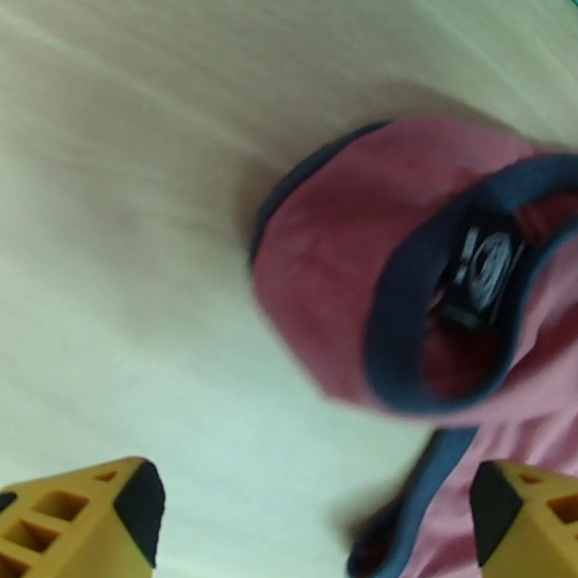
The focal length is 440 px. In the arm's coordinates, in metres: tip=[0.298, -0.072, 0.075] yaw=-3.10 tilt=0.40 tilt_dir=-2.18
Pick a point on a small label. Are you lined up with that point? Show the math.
Small label: at (483, 266)
Spot straight below the gripper: (269, 375)
Error right in the image ≈ 0.070 m
Error up in the image ≈ 0.042 m
Image right, in the arm's axes = (cos(yaw), sin(yaw)) = (cos(-3.10), sin(-3.10)) = (-0.999, -0.042)
Image up, in the arm's axes = (-sin(yaw), cos(yaw)) = (0.042, -0.999)
Move = error right × image right + error up × image up = 0.070 × (-0.999, -0.042) + 0.042 × (0.042, -0.999) = (-0.068, -0.045) m
Goal = tip + move = (0.298, -0.072) + (-0.068, -0.045) = (0.230, -0.117) m
Distance to move = √((-0.068)² + (-0.045)²) = 0.082 m
Lined up (within 0.02 m)? 0.082 ≥ 0.02, so no
